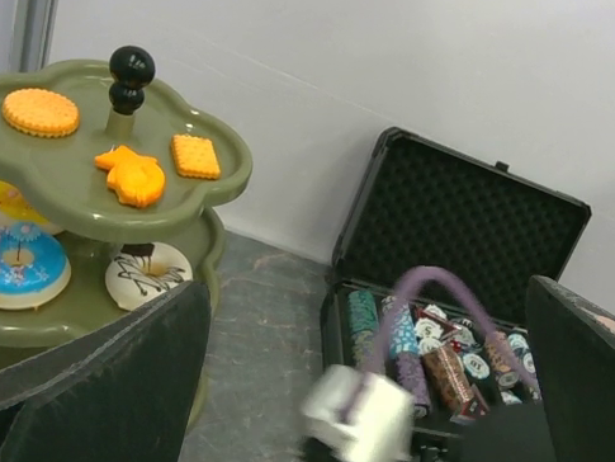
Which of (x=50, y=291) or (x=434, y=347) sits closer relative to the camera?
(x=50, y=291)

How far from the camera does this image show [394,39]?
0.671 metres

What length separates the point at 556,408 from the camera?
0.390 ft

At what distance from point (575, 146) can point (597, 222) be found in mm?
142

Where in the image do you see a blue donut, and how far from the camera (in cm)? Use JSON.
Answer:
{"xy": [14, 264], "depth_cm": 42.6}

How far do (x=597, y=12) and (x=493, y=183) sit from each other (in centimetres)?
24.6

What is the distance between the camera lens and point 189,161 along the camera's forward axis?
43.2 centimetres

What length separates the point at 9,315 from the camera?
1.346ft

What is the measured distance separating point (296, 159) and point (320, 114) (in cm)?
7.5

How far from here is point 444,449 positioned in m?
0.582

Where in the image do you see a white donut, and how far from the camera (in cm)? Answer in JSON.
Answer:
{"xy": [143, 272], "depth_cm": 46.6}

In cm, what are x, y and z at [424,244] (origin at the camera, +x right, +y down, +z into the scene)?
(16.0, 1.8, 73.3)

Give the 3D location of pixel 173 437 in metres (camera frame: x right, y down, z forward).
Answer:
(-0.029, 0.045, 0.125)

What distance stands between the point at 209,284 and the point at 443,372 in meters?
0.300

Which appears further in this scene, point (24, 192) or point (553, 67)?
point (553, 67)

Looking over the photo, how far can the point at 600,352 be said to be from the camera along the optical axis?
9.4 cm

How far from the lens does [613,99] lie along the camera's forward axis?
2.262ft

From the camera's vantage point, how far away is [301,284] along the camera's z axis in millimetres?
775

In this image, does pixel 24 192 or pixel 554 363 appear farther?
pixel 24 192
